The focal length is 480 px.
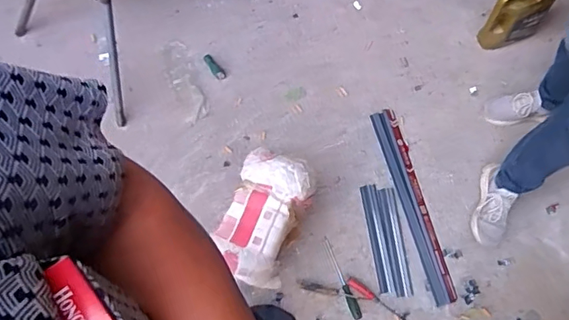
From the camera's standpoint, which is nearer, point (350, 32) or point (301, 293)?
point (301, 293)

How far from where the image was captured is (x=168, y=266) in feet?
1.188

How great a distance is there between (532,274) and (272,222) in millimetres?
783

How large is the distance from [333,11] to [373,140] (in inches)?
19.24

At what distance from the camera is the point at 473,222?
136.0 cm

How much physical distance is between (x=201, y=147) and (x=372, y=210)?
570 mm

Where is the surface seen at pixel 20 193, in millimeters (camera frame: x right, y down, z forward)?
(-124, 16, 239)

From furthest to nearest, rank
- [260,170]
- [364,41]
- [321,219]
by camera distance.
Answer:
[364,41], [321,219], [260,170]

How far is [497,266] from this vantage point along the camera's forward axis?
135.5 centimetres

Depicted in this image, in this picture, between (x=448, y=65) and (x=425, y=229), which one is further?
(x=448, y=65)

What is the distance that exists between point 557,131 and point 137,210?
104.1 cm

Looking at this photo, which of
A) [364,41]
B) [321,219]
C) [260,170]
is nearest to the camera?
[260,170]

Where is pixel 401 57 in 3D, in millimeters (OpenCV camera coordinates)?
(396, -343, 1597)

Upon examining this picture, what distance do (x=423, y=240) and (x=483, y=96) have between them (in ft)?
1.706

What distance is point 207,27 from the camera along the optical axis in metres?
1.677

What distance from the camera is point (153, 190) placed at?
37.0 cm

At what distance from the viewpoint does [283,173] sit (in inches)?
50.74

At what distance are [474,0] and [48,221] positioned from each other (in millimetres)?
1691

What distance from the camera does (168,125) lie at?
1.563m

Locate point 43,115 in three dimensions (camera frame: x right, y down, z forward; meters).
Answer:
(-0.131, -0.024, 0.277)

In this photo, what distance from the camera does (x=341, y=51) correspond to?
1.622 m

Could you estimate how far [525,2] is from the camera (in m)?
1.373

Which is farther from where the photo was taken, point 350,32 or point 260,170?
point 350,32
